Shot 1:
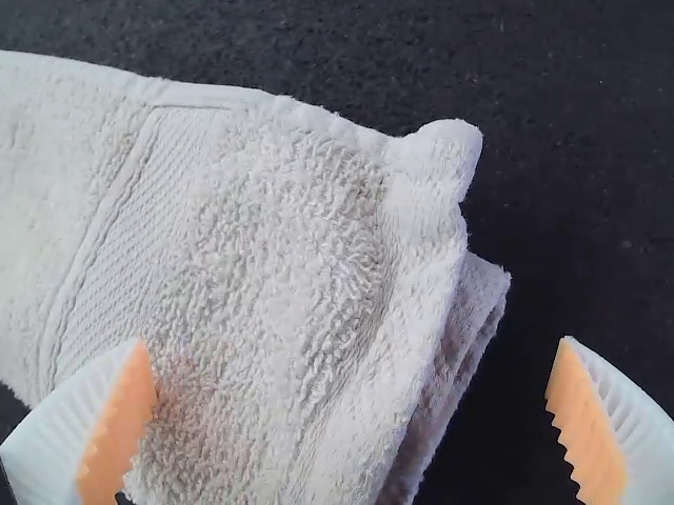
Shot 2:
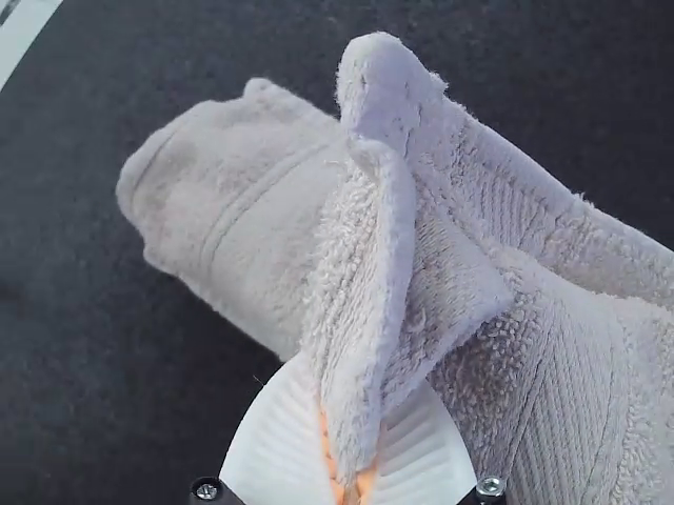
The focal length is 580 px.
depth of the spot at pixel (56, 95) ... 0.365 meters
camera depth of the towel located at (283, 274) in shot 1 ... 0.121 meters
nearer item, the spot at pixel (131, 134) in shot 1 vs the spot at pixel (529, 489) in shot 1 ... the spot at pixel (529, 489) in shot 1
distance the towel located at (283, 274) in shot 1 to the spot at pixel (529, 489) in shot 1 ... 0.075 meters
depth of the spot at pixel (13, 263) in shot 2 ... 0.329 meters
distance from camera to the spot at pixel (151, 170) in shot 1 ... 0.137 meters
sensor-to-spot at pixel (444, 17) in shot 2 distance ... 0.247 meters
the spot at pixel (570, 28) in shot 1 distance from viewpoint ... 0.126 meters
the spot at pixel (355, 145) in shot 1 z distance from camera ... 0.124 meters
